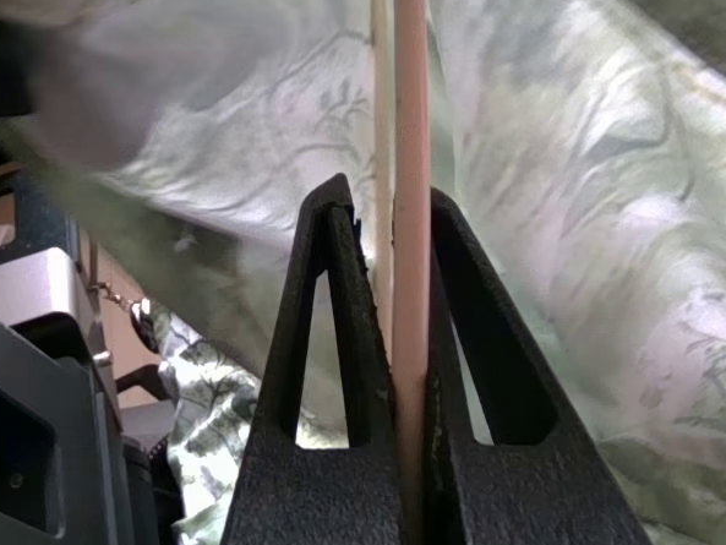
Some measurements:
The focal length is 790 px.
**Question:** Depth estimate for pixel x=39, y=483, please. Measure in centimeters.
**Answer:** Close to 43.9 centimeters.

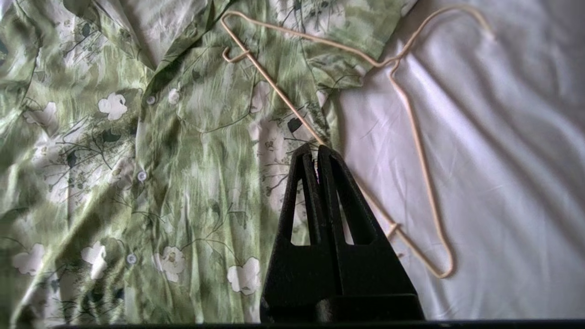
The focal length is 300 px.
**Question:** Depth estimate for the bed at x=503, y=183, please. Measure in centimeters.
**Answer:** Close to 29.2 centimeters.

